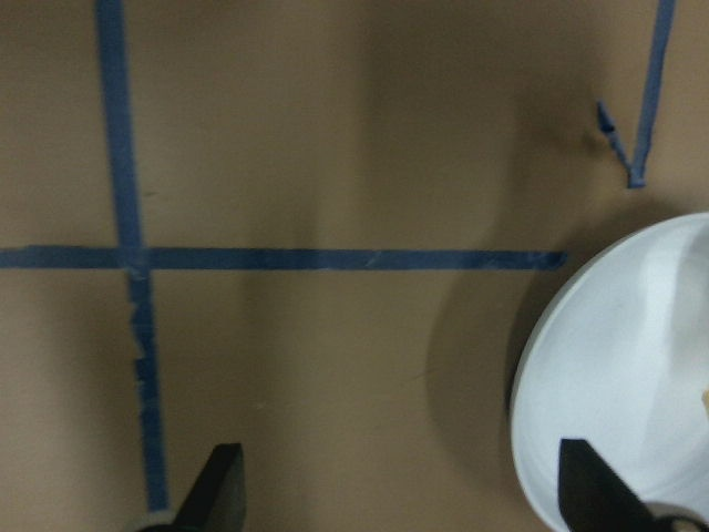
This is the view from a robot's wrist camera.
distance gripper fingertips→the plate at (614, 368)?
=> That's about 7.2 inches.
